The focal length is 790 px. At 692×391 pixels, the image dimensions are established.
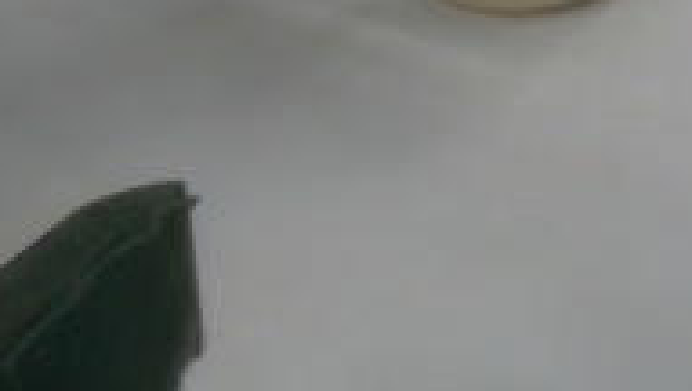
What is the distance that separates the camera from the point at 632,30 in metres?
0.299

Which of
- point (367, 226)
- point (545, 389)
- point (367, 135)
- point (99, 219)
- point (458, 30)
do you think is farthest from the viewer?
point (458, 30)

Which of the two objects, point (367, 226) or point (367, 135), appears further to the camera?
point (367, 135)

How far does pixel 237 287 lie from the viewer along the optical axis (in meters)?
0.235

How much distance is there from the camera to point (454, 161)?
0.259m

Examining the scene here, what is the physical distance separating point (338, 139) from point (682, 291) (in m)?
0.131

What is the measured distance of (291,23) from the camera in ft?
1.170

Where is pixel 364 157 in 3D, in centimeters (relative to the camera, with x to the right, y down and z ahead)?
(0.7, -1.3, 27.0)

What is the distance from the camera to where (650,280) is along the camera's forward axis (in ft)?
0.669

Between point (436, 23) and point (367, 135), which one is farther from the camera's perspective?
point (436, 23)

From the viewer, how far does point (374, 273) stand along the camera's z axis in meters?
0.228

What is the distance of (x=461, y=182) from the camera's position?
25.0cm

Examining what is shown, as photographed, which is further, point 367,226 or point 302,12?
point 302,12

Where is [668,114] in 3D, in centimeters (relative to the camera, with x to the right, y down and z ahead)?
(11.0, -2.8, 25.6)

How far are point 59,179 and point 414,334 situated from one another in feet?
0.503

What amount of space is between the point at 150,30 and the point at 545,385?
0.859 feet

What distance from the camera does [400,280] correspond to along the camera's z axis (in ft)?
0.733

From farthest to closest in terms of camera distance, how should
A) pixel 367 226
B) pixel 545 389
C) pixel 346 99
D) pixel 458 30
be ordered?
pixel 458 30 > pixel 346 99 > pixel 367 226 > pixel 545 389

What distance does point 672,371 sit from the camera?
18.2cm

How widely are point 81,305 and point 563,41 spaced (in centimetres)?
26.5

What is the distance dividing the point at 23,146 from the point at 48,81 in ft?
0.160

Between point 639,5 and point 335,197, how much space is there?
15.9 centimetres

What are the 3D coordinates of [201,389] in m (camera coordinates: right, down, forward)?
(-0.035, 0.049, 0.209)
